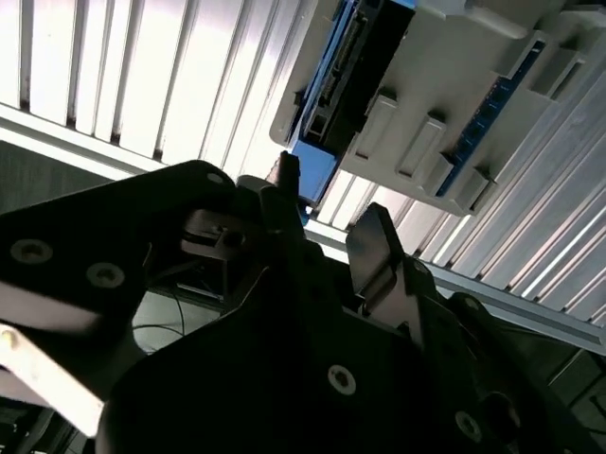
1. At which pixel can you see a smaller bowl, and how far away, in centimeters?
I can't see the smaller bowl here.
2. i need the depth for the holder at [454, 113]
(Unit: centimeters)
30.9 cm
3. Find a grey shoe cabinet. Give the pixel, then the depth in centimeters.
There isn't a grey shoe cabinet in this view.
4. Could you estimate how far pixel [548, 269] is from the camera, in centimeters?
39.7 cm
